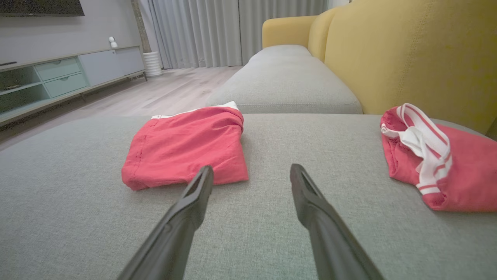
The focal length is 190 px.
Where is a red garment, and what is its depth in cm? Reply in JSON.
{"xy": [188, 140], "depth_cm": 25.3}
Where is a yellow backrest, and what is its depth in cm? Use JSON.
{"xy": [411, 49], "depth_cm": 45.2}
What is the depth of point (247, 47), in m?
3.547
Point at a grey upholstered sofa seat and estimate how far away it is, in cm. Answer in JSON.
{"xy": [285, 83], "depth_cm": 73.1}
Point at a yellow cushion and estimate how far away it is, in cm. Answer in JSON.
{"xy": [318, 33], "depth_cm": 163.3}
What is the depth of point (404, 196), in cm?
20.8
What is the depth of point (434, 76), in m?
0.455
